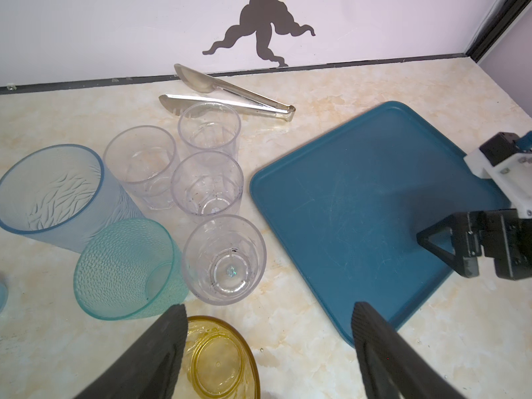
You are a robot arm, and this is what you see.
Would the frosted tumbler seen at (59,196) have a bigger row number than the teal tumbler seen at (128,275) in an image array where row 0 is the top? no
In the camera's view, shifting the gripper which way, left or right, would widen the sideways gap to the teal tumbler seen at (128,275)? right
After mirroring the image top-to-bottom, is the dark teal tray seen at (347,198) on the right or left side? right
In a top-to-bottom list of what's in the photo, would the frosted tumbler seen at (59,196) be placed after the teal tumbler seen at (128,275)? no
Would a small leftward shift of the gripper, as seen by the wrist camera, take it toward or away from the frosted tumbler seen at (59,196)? toward
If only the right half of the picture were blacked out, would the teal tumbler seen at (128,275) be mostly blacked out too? no
